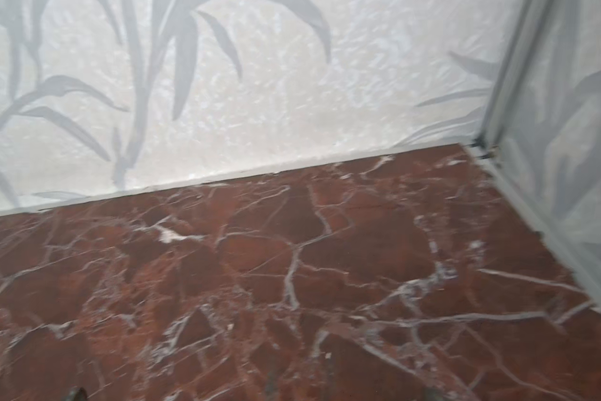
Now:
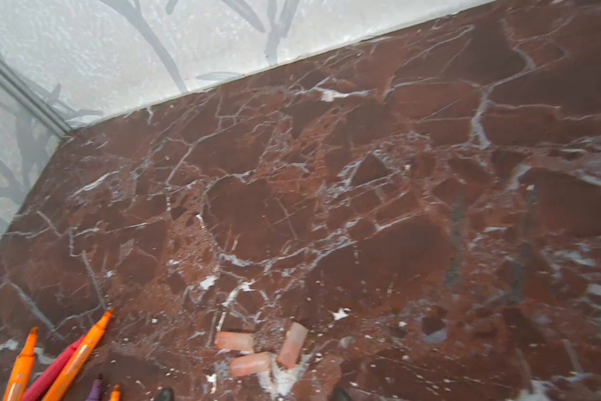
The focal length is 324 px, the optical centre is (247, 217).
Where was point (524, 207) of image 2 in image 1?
[324, 378]
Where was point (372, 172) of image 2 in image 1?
[198, 330]
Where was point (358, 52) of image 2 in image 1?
[198, 194]
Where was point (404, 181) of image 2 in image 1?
[226, 343]
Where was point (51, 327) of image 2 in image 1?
out of view
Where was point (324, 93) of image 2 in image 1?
[163, 233]
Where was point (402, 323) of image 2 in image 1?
out of view
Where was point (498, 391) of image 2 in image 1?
out of view
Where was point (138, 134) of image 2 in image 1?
out of view
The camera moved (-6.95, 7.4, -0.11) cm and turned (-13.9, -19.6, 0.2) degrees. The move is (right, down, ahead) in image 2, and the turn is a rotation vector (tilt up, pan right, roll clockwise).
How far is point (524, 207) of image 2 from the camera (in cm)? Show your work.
Same point in image 1: (324, 378)
Lens distortion: small, but non-square pixels can throw off triangulation
Estimated depth ≈ 27.7 cm
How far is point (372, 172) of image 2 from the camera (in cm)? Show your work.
Same point in image 1: (198, 330)
Lens distortion: small, but non-square pixels can throw off triangulation
Estimated depth ≈ 36.1 cm
